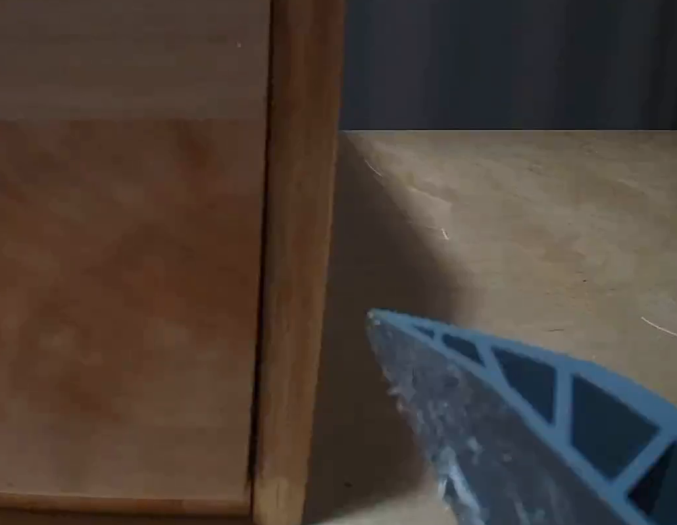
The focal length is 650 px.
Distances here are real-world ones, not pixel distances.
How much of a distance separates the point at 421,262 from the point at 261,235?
0.192m

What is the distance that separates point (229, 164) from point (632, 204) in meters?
0.343

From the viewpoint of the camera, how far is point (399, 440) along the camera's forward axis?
0.708 ft

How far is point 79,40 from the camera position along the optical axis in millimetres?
105

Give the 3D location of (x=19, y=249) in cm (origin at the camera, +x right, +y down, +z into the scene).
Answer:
(-6.4, -0.1, 12.3)

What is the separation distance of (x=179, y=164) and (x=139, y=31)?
27 mm

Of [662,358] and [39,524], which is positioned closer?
[39,524]

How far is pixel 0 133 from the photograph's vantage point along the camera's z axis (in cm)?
11.0

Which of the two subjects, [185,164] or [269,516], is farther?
[269,516]

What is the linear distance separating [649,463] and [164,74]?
9.2cm

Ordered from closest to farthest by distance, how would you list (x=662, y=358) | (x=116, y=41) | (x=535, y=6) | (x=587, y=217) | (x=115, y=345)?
(x=116, y=41) → (x=115, y=345) → (x=662, y=358) → (x=587, y=217) → (x=535, y=6)

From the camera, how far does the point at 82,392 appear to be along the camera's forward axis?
0.144 meters

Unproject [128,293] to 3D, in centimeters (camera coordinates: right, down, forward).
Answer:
(-4.3, 0.8, 13.4)

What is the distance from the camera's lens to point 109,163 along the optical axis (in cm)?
11.8

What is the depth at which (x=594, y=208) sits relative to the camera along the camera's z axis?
0.396 meters

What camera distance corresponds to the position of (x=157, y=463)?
160mm

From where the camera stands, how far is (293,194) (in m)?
0.130

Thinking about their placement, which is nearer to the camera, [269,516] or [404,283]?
[269,516]

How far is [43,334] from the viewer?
13.5 cm

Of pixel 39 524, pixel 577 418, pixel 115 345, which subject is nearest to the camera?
pixel 577 418

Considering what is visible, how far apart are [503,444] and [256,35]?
75mm

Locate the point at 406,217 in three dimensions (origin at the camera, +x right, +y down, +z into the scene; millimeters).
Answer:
(38, -23, 362)
